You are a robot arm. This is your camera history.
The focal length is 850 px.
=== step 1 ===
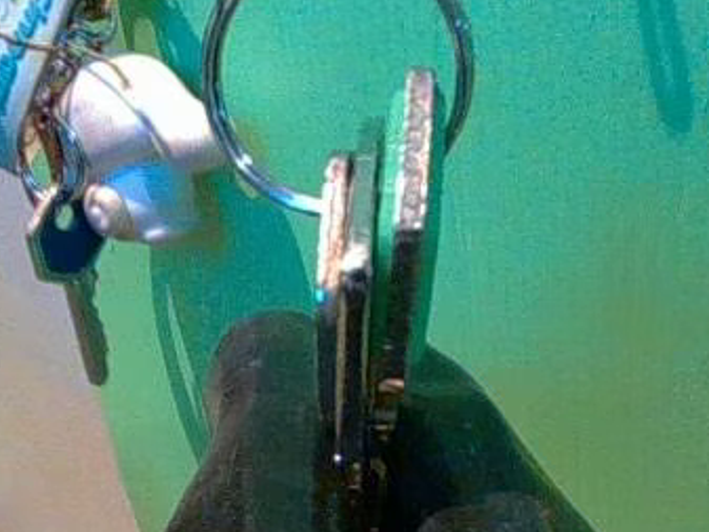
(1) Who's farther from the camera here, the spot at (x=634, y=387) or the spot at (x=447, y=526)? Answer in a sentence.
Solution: Checking the spot at (x=634, y=387) against the spot at (x=447, y=526), the farther from the camera turns out to be the spot at (x=634, y=387).
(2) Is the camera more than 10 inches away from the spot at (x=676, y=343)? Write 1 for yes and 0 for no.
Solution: 0
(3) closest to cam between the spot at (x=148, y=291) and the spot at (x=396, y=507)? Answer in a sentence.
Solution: Of the spot at (x=396, y=507) and the spot at (x=148, y=291), the one nearer the lens is the spot at (x=396, y=507).
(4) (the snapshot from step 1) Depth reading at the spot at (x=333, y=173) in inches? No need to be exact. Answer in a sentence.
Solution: The camera sees the spot at (x=333, y=173) at a depth of 3 inches.
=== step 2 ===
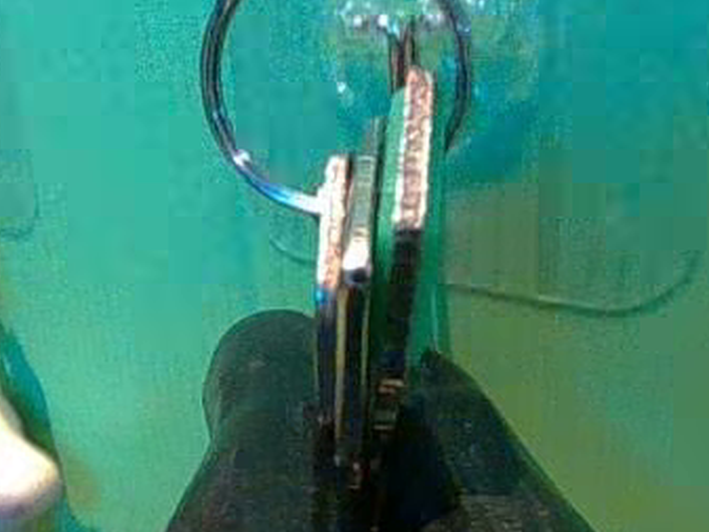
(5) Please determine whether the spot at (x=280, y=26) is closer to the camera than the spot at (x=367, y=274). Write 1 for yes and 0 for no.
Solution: 0
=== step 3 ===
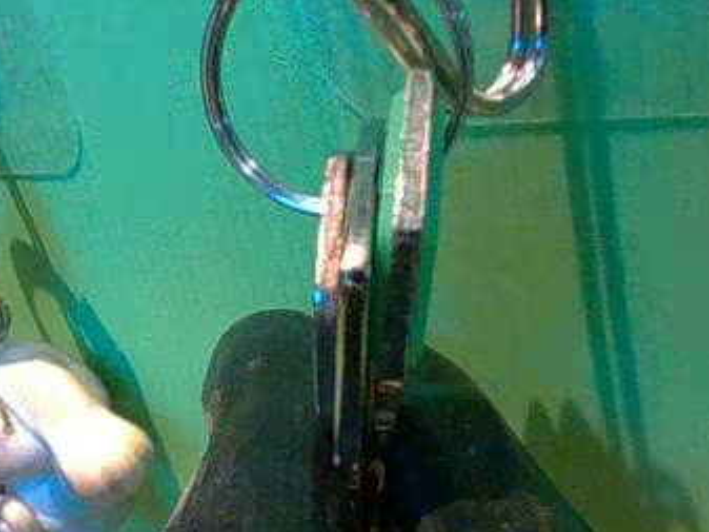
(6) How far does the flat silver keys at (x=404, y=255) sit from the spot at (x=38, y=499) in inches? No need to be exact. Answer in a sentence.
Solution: From the spot at (x=38, y=499) to the flat silver keys at (x=404, y=255) it is 4 inches.
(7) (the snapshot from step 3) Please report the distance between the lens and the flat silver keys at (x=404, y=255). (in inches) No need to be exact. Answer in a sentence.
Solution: The estimated depth of the flat silver keys at (x=404, y=255) from the camera is 3 inches.
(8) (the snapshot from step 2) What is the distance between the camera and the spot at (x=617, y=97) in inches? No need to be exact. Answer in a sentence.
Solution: The spot at (x=617, y=97) is at a depth of 3 inches.
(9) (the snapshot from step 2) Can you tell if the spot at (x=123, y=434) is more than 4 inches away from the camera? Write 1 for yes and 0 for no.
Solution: 1
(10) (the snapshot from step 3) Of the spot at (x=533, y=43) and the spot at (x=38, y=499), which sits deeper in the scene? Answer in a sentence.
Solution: Between the spot at (x=533, y=43) and the spot at (x=38, y=499), the more distant from the lens is the spot at (x=38, y=499).
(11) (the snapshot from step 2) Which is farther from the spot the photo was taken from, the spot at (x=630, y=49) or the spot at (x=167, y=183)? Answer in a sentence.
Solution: Of the spot at (x=630, y=49) and the spot at (x=167, y=183), the one with the larger depth is the spot at (x=167, y=183).
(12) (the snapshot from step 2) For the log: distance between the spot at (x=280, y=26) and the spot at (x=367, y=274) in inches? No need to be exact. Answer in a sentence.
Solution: From the spot at (x=280, y=26) to the spot at (x=367, y=274) it is 2 inches.
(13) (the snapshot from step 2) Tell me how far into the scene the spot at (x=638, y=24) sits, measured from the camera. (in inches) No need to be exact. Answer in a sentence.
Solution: The distance between the lens and the spot at (x=638, y=24) is 3 inches.
